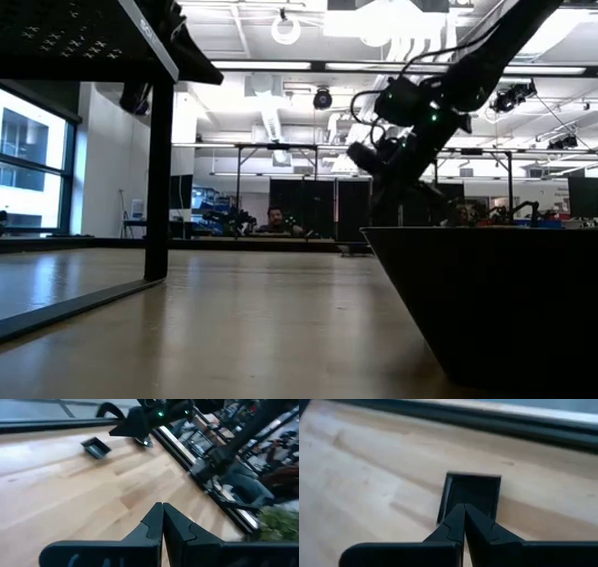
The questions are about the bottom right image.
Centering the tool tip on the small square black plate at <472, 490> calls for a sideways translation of 0.014 meters right.
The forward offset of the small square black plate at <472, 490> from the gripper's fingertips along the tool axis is 0.063 meters.
